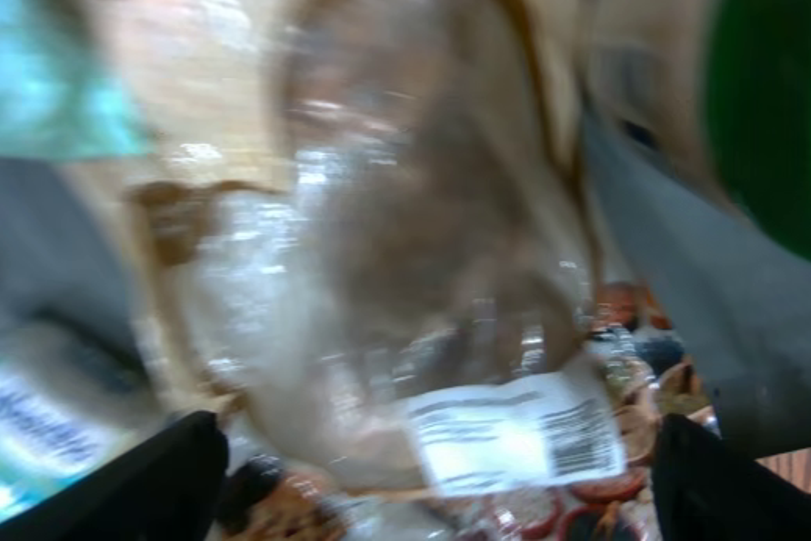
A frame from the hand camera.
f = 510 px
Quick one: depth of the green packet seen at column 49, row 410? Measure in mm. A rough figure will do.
about 141 mm
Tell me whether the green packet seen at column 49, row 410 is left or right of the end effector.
left
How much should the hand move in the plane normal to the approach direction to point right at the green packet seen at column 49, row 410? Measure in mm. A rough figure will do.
left: 104 mm, then down: 27 mm
